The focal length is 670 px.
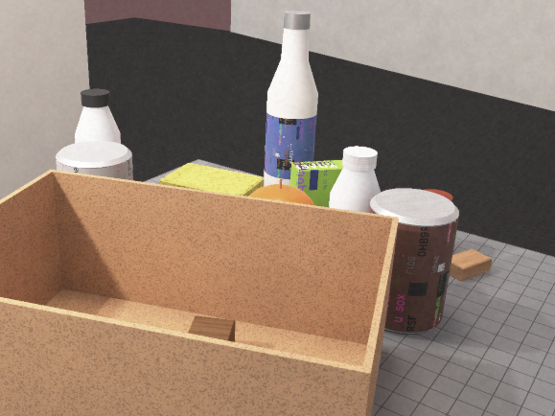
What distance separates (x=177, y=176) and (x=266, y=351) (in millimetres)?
500

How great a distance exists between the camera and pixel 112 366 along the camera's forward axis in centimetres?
37.7

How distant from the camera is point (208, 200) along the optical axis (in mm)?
545

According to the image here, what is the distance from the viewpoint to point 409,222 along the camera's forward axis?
0.54m

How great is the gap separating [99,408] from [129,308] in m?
0.20

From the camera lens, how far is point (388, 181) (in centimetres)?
268.5

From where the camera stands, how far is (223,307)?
58.2cm

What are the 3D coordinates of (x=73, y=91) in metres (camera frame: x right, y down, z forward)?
(-0.671, -0.383, 2.160)

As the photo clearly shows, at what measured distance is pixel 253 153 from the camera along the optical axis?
2923 mm

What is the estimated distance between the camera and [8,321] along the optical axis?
38.3 centimetres

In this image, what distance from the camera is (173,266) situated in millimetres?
578

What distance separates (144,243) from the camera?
0.58 metres

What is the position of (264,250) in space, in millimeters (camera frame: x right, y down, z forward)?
(-11, 35, 550)

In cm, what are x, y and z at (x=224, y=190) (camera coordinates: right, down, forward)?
(-6.3, -2.1, 78.9)
